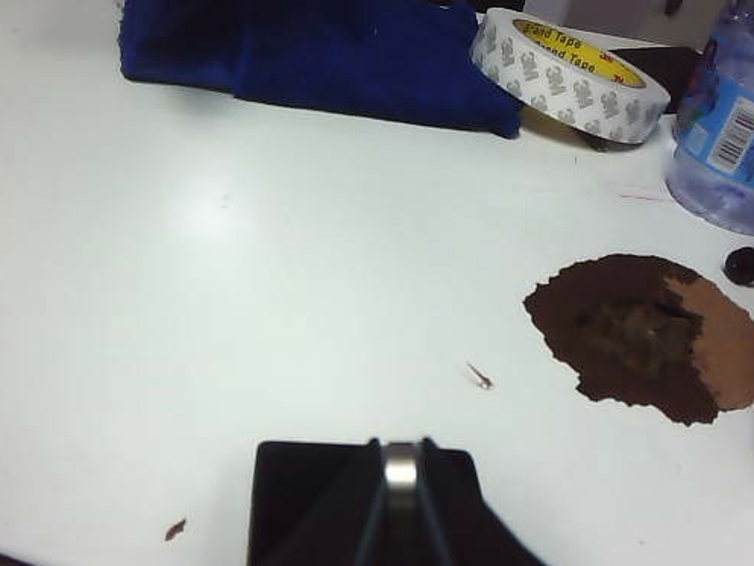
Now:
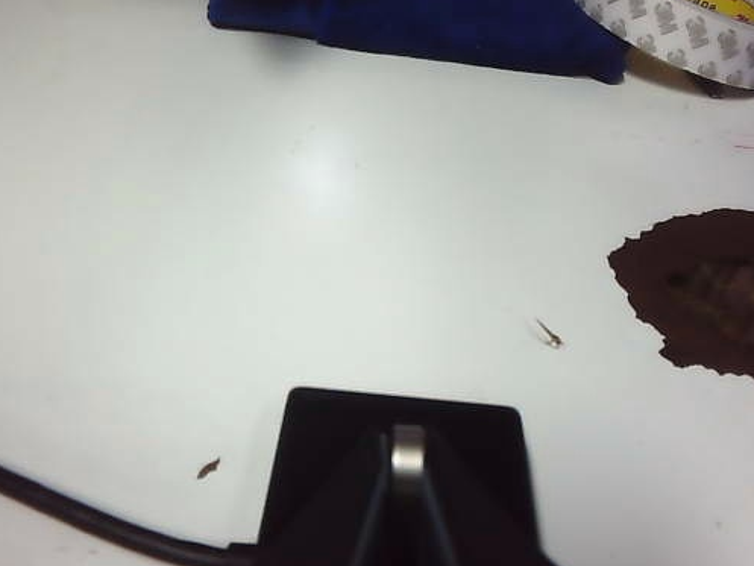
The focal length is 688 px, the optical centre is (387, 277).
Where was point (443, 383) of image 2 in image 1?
hidden
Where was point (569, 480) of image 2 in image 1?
hidden
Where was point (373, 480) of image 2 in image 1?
on the gripper
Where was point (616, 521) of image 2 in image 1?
out of view
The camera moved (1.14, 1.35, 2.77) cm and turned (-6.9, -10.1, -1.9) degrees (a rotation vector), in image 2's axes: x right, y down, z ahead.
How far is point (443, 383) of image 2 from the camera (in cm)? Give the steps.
Same point in image 1: hidden, so can't triangulate
Estimated depth ≈ 14.9 cm
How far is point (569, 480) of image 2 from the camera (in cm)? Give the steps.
Same point in image 1: hidden, so can't triangulate
Estimated depth ≈ 13.4 cm
